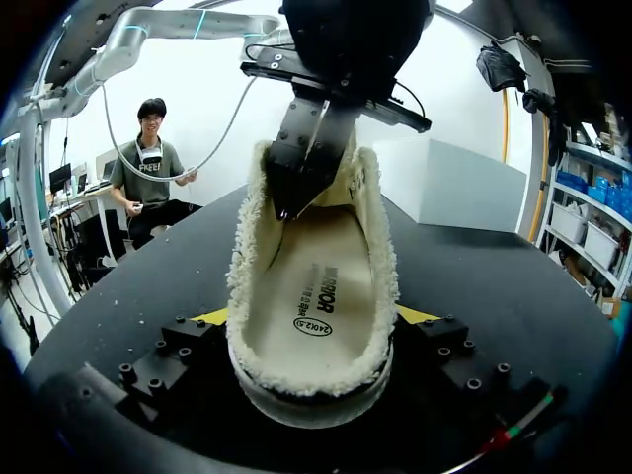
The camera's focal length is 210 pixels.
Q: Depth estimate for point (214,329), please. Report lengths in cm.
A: 7.3 cm
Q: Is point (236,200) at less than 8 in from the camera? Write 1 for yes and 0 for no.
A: 0
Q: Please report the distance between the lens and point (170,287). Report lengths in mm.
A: 138 mm
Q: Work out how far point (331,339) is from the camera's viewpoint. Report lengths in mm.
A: 82 mm
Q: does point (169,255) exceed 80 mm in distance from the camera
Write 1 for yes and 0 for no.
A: 1
